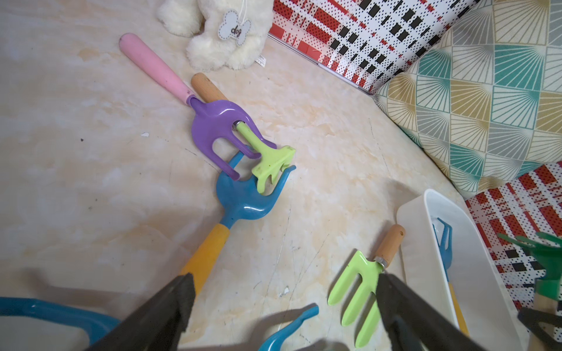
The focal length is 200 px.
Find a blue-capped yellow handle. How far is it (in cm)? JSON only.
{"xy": [202, 262], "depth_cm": 17.1}
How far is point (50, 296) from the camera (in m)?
0.137
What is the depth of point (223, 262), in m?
0.199
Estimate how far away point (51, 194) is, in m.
0.159
